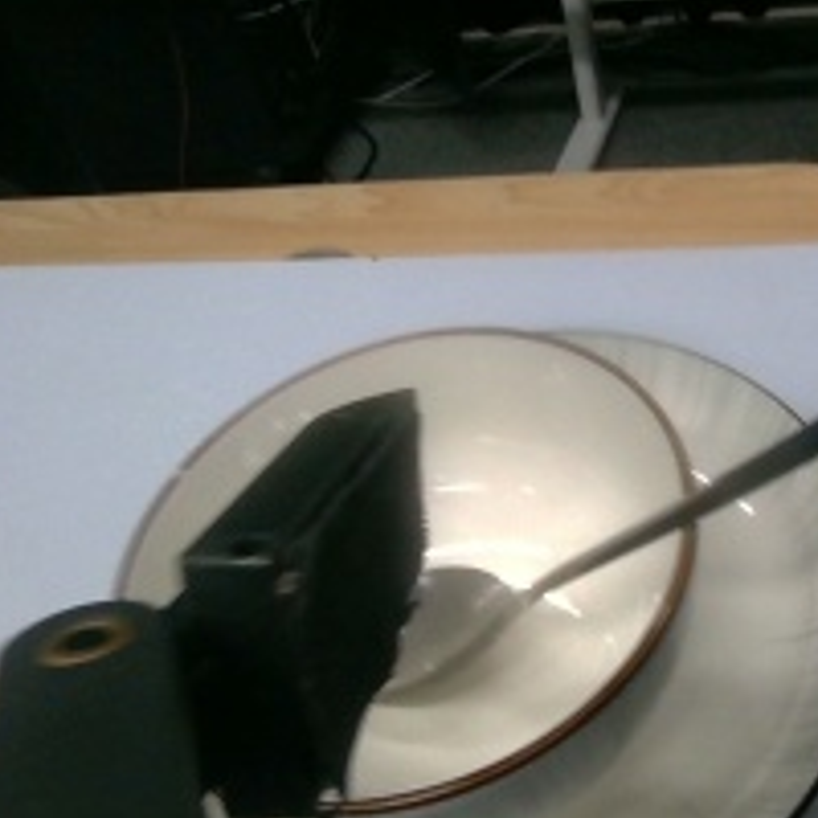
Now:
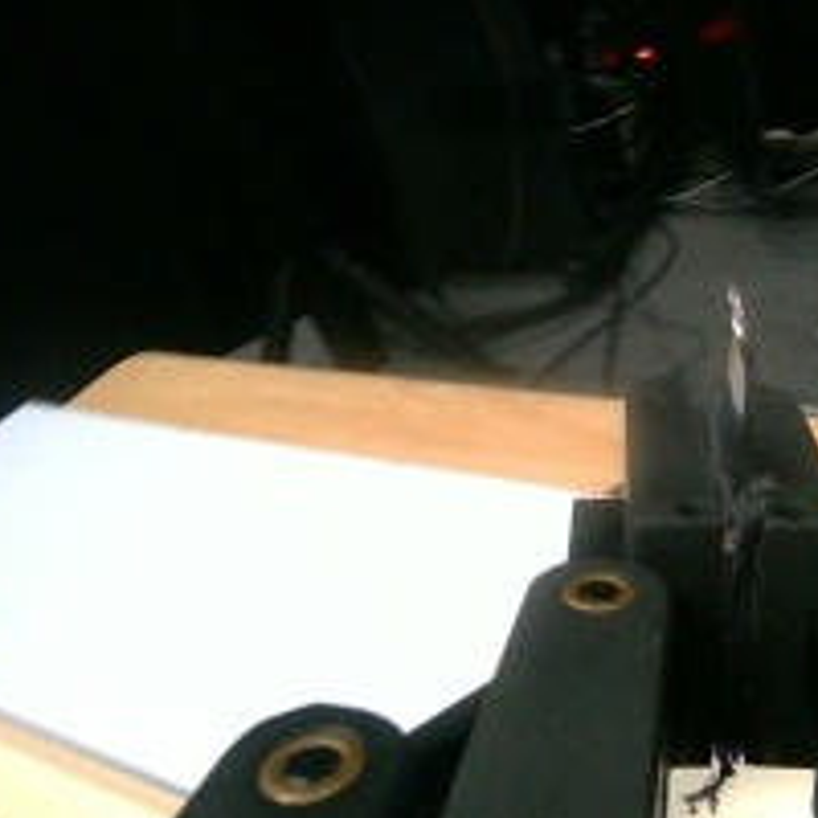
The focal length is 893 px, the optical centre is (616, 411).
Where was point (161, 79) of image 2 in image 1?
out of view
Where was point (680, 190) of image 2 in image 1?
[379, 92]
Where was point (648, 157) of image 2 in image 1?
[336, 54]
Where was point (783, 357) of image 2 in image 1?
hidden
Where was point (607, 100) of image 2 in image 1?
out of view
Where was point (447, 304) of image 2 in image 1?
hidden
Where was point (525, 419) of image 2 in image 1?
[165, 217]
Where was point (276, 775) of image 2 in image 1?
on the gripper
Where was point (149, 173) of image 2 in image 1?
out of view
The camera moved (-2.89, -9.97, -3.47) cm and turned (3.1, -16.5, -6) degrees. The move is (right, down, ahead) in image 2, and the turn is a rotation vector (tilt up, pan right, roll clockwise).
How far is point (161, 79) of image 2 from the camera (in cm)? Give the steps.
Match in image 1: out of view, so can't triangulate
Estimated depth ≈ 145.0 cm
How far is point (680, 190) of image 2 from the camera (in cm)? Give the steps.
Match in image 1: (379, 92)
Lens distortion: small
With the camera's turn undone = (379, 92) rotated by (-3.1, 16.5, 6) degrees = (673, 145)
Shift in y = 145 - 190 = -45 px
Pixels from centre = 145 - 411 = -266 px
Depth = (focal length × move down - pixels from centre × move ahead) / shift = (893 × (-9.97) - (-266) × (-3.47)) / (-45) = (-8903.21 - 923.02) / (-45) = -9826.23 / (-45) = 218.4 cm
